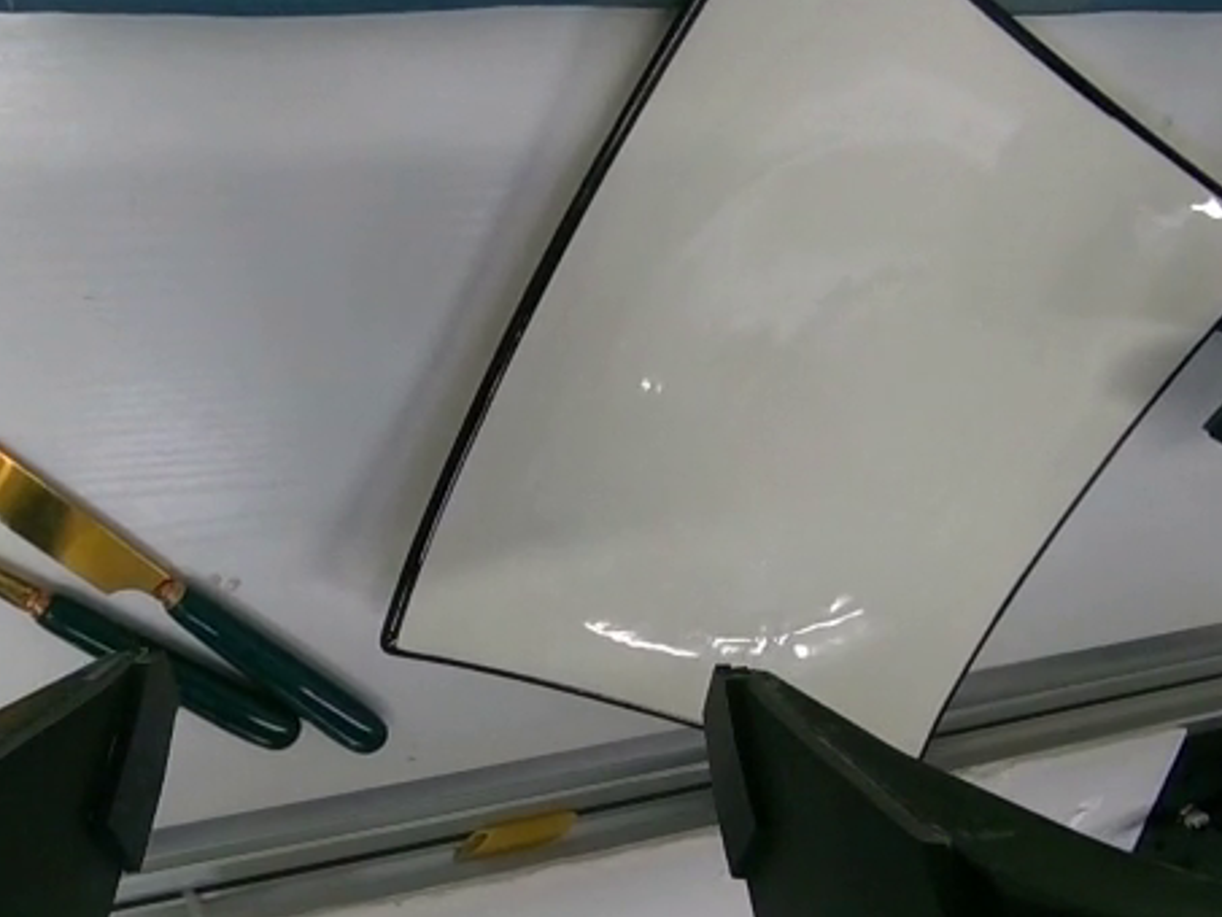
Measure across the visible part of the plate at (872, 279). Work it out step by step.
True size: about 21.5 cm
Edge pixels: (574, 689), (1043, 49)
Size in pixels = sqrt((1043 - 574)^2 + (689 - 49)^2) = 793 px
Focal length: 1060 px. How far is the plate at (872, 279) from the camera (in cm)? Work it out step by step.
Distance from the camera = focal length * true size / size in pixels = 1060 * 21.5 / 793 = 28.7 cm
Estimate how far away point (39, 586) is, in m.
0.277
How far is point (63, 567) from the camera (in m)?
0.276
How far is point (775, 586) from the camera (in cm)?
35.0
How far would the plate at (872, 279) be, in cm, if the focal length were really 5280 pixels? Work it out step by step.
Distance from the camera = focal length * true size / size in pixels = 5280 * 21.5 / 793 = 143.2 cm
